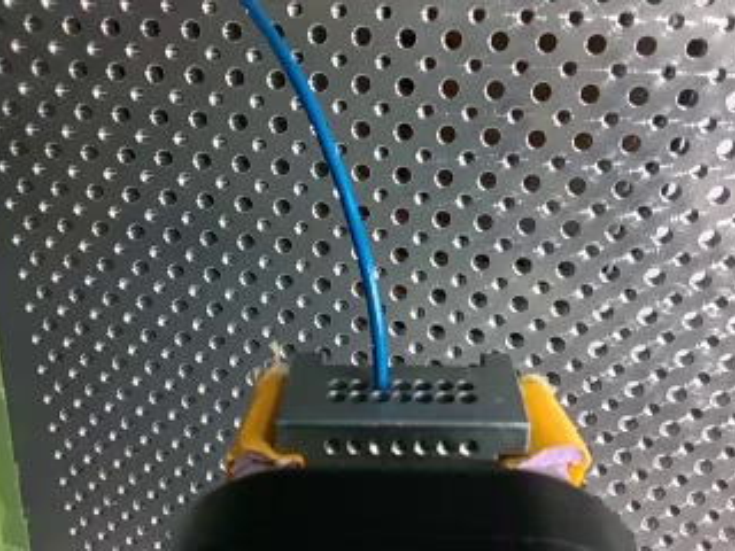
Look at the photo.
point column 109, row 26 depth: 334 mm.
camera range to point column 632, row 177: 305 mm.
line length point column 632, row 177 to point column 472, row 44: 92 mm.
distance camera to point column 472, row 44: 301 mm.
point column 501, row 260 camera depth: 331 mm.
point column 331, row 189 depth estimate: 337 mm.
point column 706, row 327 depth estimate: 322 mm.
